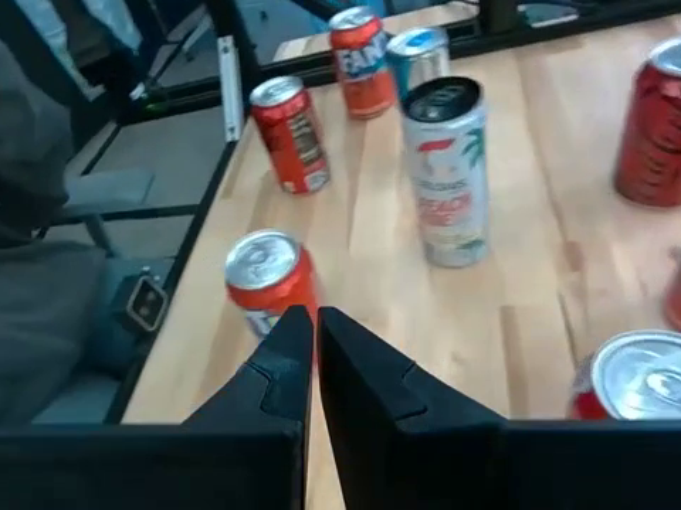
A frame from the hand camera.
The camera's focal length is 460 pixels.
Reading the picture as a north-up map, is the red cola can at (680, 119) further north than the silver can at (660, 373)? yes
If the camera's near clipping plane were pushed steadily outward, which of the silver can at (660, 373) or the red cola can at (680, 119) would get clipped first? the silver can
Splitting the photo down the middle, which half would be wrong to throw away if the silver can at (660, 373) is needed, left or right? right
